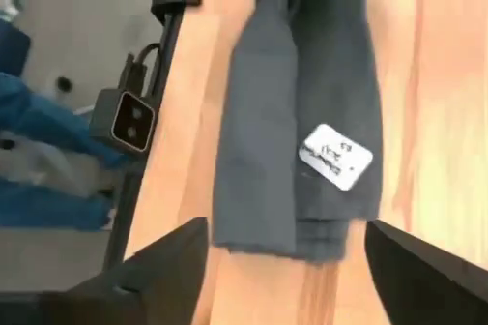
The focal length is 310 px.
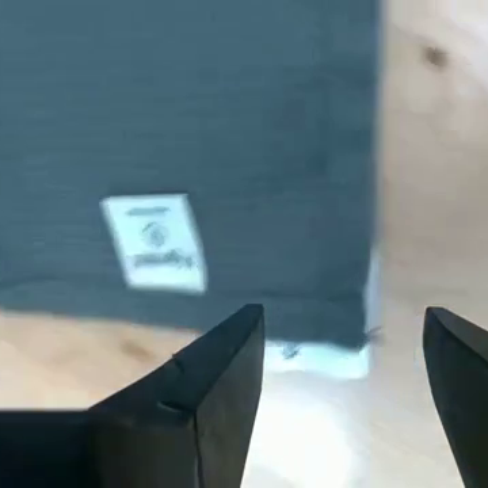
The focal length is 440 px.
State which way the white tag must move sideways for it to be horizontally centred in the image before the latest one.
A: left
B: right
A: left
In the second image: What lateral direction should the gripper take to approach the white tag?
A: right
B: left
B: left
